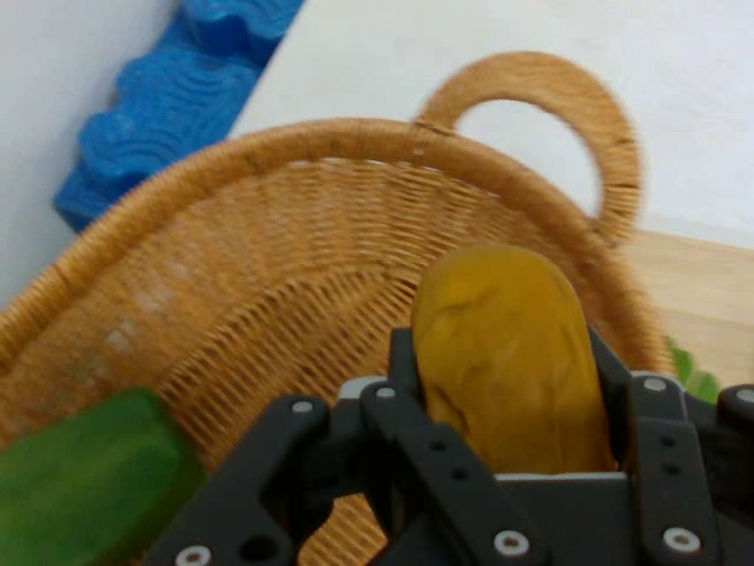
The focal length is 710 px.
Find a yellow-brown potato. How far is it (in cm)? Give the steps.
Position in the image: (501, 335)
Endpoints: (423, 383), (589, 348)
Apparent span = √((589 − 423)² + (383 − 348)²) = 170 px
Physical span ≈ 3.8 cm
Depth = focal length × physical span ÷ apparent span = 710 × 3.8 ÷ 170 = 15.9 cm
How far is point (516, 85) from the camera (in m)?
0.29
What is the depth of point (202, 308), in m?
0.36
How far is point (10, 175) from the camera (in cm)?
49.3
